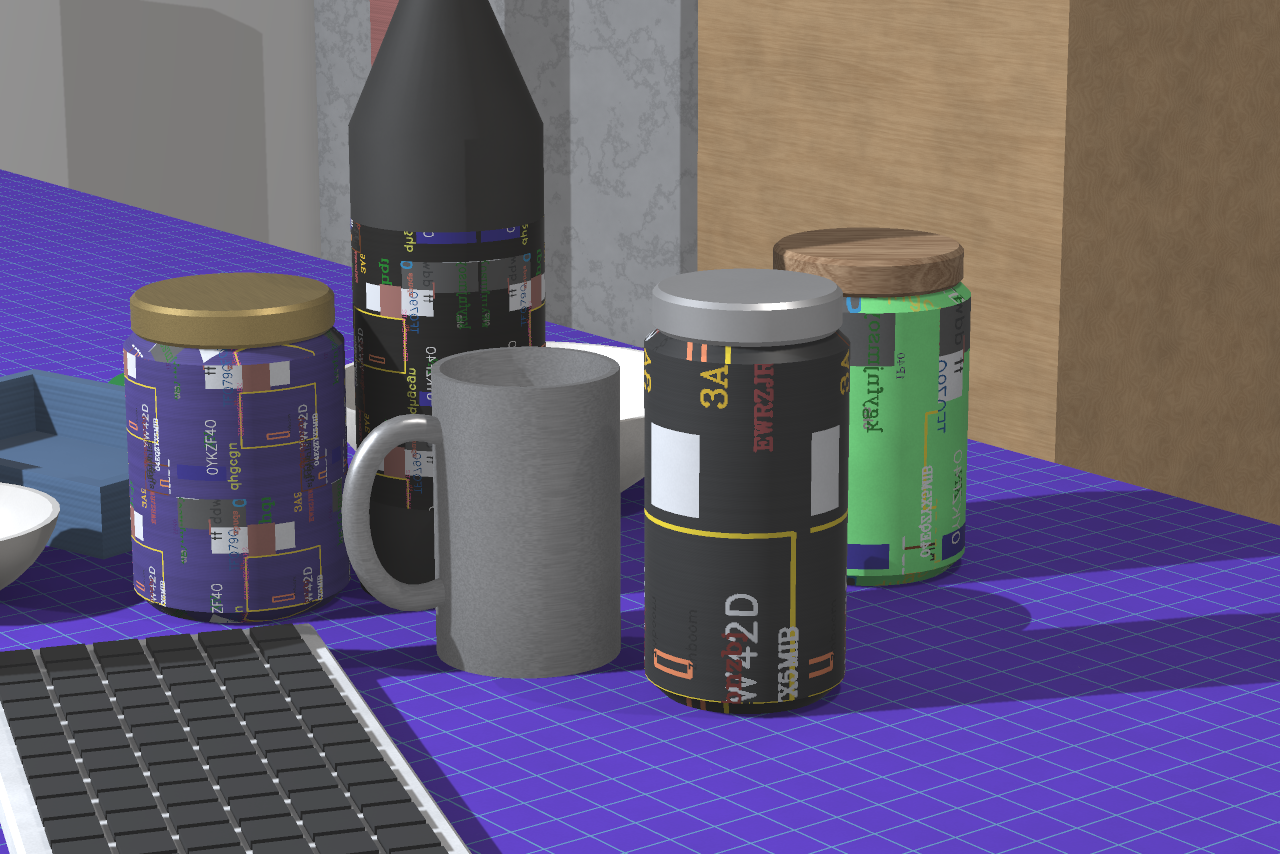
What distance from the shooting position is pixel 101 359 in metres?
1.609

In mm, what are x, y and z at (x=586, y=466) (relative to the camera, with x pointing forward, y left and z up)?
(1083, 19, -14)

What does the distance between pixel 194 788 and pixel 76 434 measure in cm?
51.6

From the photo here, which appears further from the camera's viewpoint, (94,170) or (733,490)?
(94,170)

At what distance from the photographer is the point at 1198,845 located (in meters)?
0.936

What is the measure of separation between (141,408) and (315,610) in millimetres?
105

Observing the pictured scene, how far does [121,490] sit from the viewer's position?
49.05 inches

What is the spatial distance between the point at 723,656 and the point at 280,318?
224mm

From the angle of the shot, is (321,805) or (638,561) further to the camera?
(638,561)

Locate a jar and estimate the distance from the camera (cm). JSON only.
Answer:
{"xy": [236, 446], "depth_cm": 113.6}

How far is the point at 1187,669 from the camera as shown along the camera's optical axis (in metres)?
1.103

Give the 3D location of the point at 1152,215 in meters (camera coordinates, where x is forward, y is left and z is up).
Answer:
(2.779, -0.476, 0.196)

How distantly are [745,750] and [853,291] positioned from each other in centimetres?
22.9

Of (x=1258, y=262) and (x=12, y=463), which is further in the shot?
(x=1258, y=262)

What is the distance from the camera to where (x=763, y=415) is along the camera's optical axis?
1.024 meters

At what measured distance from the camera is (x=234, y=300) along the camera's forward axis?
3.764 ft

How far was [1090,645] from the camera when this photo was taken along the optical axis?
44.49 inches

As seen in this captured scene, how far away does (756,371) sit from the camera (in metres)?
1.020
